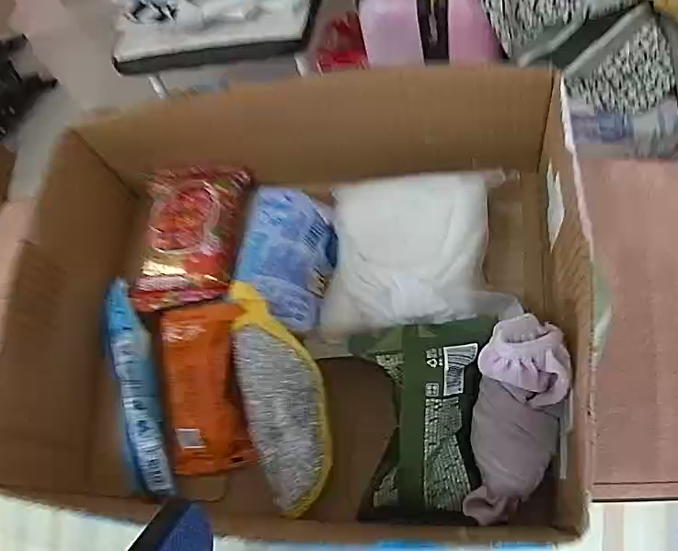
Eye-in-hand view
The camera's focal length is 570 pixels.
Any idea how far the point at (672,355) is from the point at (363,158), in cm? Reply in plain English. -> distance from the point at (672,355) to the point at (363,158) is roughly 24.8 centimetres
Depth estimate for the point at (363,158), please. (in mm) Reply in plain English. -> The z-distance from the camera to the point at (363,158) is 394 millimetres.
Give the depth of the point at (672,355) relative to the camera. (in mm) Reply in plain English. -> In camera coordinates, the point at (672,355) has a depth of 318 millimetres.
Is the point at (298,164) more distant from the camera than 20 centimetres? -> Yes.
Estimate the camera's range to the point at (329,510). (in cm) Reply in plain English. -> From the lens, the point at (329,510) is about 32.2 centimetres away.
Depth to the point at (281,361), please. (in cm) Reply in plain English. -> The camera sees the point at (281,361) at a depth of 30.8 centimetres.
